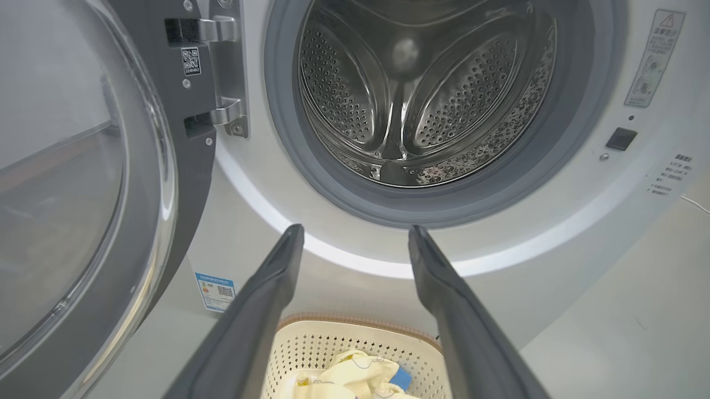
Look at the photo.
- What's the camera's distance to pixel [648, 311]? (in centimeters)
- roughly 69.6 centimeters
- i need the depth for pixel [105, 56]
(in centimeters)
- roughly 14.1 centimeters
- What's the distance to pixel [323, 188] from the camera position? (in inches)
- roughly 13.1 inches
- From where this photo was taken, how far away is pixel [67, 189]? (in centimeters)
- roughly 16.4 centimeters
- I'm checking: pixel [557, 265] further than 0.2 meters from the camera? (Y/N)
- Y
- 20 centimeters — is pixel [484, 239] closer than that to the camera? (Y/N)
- N
